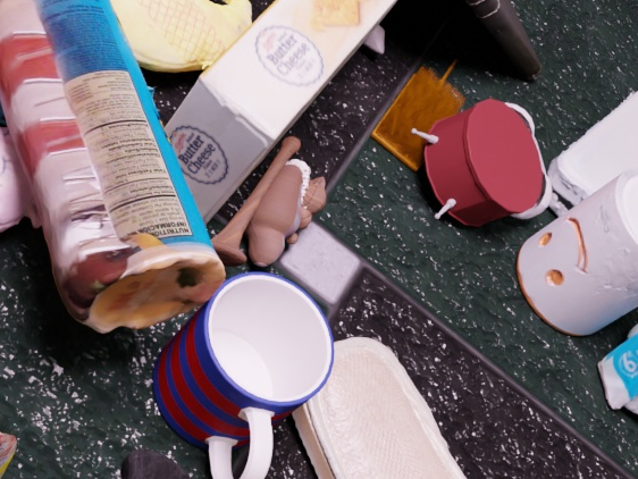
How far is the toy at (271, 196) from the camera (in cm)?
64.7
